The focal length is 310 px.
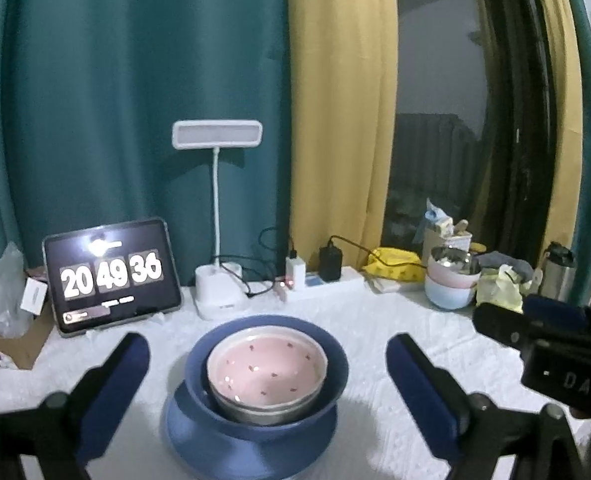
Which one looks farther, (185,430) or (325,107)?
(325,107)

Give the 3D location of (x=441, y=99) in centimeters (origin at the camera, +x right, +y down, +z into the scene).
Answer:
(59.3, -56.0, 103.2)

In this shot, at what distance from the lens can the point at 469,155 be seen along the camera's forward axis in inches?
46.57

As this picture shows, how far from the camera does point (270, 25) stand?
0.50 meters

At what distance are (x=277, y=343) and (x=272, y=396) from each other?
2.52 inches

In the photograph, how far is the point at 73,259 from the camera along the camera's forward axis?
17.13 inches

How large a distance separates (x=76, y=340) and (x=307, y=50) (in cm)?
66.6

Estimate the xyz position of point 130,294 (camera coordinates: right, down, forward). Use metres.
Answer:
(-0.293, 0.097, 0.485)

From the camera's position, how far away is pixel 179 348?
443mm

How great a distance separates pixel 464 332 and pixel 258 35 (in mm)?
689

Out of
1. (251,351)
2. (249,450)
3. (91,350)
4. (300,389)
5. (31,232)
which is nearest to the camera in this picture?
(249,450)

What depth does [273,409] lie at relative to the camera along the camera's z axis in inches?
9.51

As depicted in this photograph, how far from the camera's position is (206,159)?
525 millimetres

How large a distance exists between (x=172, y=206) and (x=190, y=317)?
0.707 feet

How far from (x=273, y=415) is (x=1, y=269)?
456 mm

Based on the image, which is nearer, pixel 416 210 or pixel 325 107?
pixel 325 107

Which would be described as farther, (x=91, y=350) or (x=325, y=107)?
(x=325, y=107)

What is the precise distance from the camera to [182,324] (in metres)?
0.51

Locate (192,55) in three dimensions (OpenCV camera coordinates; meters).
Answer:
(-0.178, -0.340, 0.464)

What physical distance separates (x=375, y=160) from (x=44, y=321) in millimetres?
713

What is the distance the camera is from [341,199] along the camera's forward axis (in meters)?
0.63

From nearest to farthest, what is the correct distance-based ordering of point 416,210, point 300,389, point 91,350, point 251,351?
point 300,389 → point 251,351 → point 91,350 → point 416,210

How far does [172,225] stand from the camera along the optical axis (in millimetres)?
568
